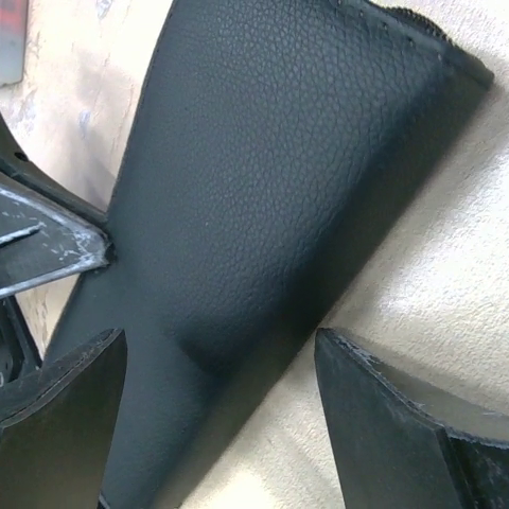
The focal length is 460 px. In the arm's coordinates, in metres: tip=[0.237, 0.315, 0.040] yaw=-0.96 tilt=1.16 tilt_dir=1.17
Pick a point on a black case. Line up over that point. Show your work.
Black case: at (311, 95)
Going straight down, the gripper lands at: (228, 341)
Gap right in the image ≈ 0.041 m
Gap up in the image ≈ 0.067 m
Image right, in the arm's axes = (cos(yaw), sin(yaw)) = (cos(-0.96), sin(-0.96)) = (0.574, -0.819)
Image up, in the arm's axes = (-sin(yaw), cos(yaw)) = (0.819, 0.574)
Move = gap right × image right + gap up × image up = 0.041 × (0.574, -0.819) + 0.067 × (0.819, 0.574) = (0.078, 0.005) m
Target = tip + move = (0.237, 0.315) + (0.078, 0.005) = (0.315, 0.320) m
Length of the move = √(0.078² + 0.005²) = 0.078 m
Lined up to begin with (within 0.02 m)? 0.078 ≥ 0.02, so no
